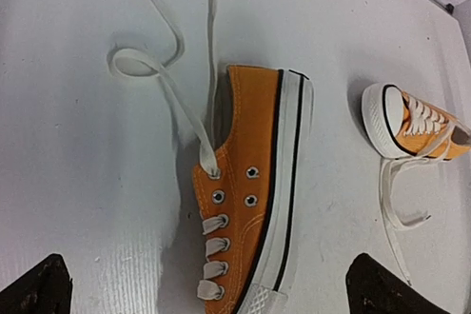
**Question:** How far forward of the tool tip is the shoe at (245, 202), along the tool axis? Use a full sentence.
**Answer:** Along the tool axis, the shoe at (245, 202) sits beyond the tool tip by 10 centimeters.

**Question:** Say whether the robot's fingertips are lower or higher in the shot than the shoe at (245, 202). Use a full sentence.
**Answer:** In the shot, the robot's fingertips appear lower than the shoe at (245, 202).

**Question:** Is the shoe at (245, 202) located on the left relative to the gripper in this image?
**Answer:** no

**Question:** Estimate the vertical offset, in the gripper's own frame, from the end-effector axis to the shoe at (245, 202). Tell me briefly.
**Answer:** You'd move 6 centimeters down.

